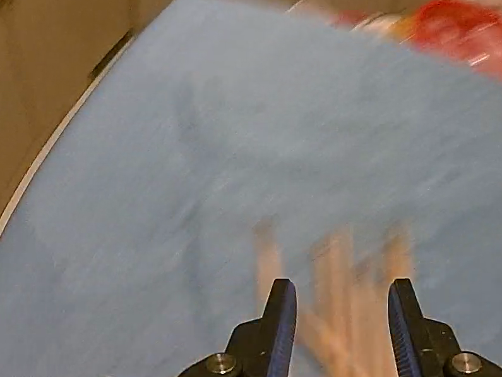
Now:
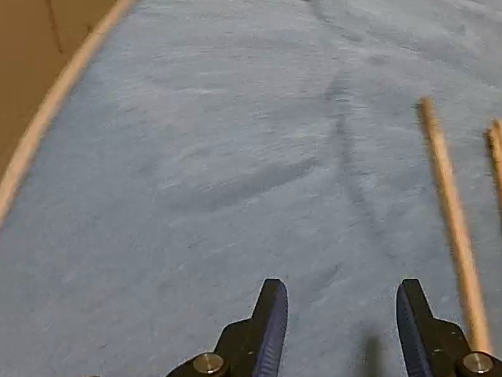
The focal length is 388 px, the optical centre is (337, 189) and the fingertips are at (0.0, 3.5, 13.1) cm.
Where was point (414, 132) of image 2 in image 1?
[250, 251]
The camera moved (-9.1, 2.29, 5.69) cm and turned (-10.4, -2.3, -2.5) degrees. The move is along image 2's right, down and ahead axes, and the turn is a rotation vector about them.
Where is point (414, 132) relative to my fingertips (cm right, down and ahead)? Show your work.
Match in image 1: (250, 251)
Lens distortion: small
With the camera's turn undone = (250, 251) rotated by (10.4, 2.3, 2.5) degrees = (266, 176)
Shift in x = 266 - 414 = -148 px
Pixels from centre = 266 - 337 = -71 px
Depth = (focal length * move right - pixels from centre * move ahead) / shift = (388 * (-9.1) - (-71) * 5.69) / (-148) = (-3530.8 - (-403.99)) / (-148) = -3126.81 / (-148) = 21.1 cm
Right of the camera = (x - centre x) * depth / focal length = (414 - 337) * 21.1 / 388 = 4.2 cm
Down from the camera = (y - centre y) * depth / focal length = (132 - 189) * 21.1 / 388 = -3.1 cm
Offset = (right, down, depth) - fingertips = (4.2, -3.1, 21.1) - (0.0, 3.5, 13.1) = (4.2, -6.6, 8.0) cm
Is that point where the fingertips would close? no
